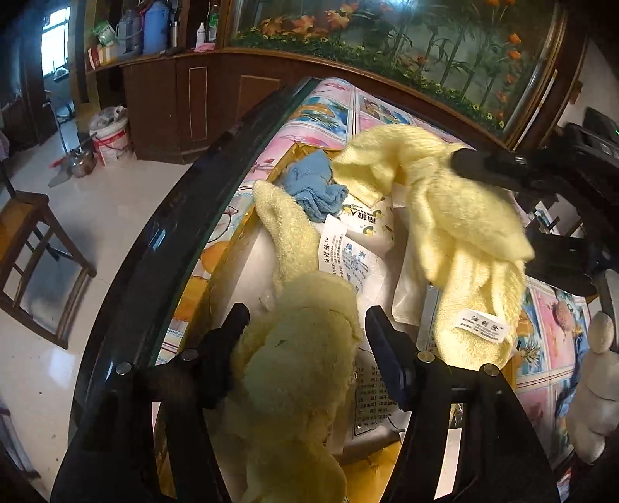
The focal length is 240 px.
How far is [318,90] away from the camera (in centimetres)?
38.7

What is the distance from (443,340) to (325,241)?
3.53 inches

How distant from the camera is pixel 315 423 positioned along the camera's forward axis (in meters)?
0.066

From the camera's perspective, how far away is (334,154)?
0.204 metres

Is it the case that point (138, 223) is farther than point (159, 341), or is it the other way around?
point (138, 223)

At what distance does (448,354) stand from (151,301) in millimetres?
171

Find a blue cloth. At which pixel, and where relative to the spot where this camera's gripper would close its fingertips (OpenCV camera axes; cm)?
(313, 186), offset (0.5, -7.9, 2.4)

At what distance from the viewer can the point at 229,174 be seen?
0.211 metres

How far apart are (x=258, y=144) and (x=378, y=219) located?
165mm

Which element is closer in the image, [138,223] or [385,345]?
[385,345]

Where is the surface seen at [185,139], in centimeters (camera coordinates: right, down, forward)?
(-73.0, -68.8, 119.0)

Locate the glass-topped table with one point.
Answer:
(163, 232)

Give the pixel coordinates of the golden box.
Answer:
(248, 224)

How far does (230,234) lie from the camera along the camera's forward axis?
0.553 ft

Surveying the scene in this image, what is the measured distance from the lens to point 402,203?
176 mm

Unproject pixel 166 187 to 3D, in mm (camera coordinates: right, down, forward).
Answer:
(-808, -384, 1173)

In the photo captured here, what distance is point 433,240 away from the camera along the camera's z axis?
0.373 ft

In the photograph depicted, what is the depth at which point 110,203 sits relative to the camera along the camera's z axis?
1.026m

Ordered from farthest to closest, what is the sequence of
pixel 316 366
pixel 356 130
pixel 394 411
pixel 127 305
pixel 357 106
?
1. pixel 357 106
2. pixel 356 130
3. pixel 127 305
4. pixel 394 411
5. pixel 316 366

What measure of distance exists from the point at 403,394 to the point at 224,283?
0.367 ft
